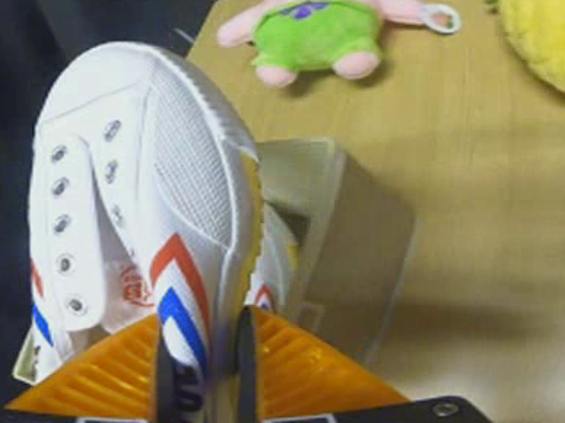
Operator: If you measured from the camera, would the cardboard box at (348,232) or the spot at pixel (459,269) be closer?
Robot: Looks like the cardboard box at (348,232).
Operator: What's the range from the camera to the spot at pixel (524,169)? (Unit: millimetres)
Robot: 364 millimetres, roughly.
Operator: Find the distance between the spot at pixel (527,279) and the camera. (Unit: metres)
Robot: Close to 0.34 metres.
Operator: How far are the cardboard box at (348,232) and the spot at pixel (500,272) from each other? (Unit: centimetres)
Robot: Around 15 centimetres.
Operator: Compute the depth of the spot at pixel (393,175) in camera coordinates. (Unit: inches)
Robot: Approximately 17 inches.
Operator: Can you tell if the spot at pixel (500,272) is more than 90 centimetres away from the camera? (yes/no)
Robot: No
